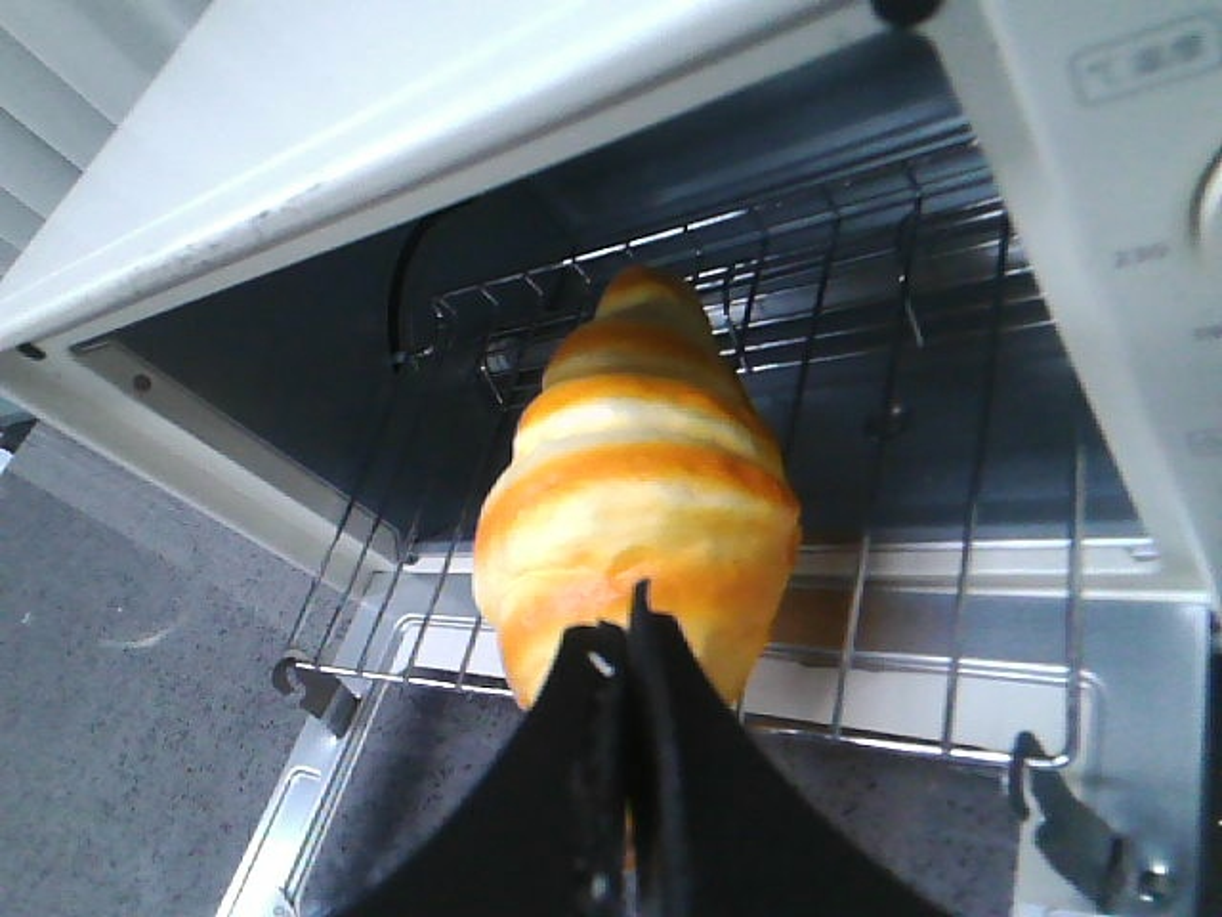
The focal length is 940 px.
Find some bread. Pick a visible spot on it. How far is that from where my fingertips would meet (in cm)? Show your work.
Where the fingertips would meet: at (629, 694), depth ≈ 11.7 cm
Bread: at (638, 478), depth ≈ 19.4 cm
Ahead = object depth - fingertip depth = 19.4 - 11.7 = 7.7 cm
Right of the fingertips ≈ 0.4 cm
Down from the fingertips ≈ -2.3 cm
Distance = √(ahead² + right² + down²) = √(7.7² + 0.4² + (-2.3)²) = 8.0 cm
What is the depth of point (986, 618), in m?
0.224
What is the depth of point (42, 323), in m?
0.224
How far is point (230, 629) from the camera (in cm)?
49.5
